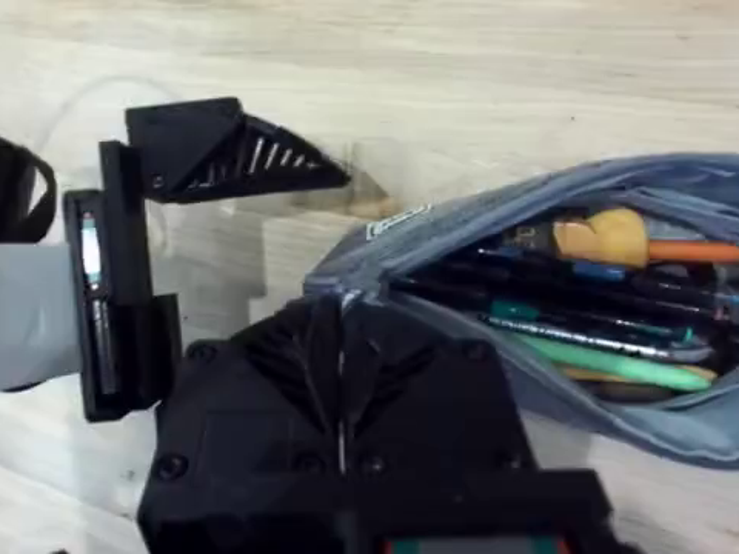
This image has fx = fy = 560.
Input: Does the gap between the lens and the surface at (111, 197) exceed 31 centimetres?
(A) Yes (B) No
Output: B
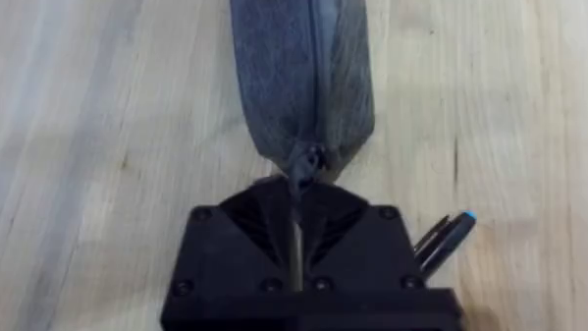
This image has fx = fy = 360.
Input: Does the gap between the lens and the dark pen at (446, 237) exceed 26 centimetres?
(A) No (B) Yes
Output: A
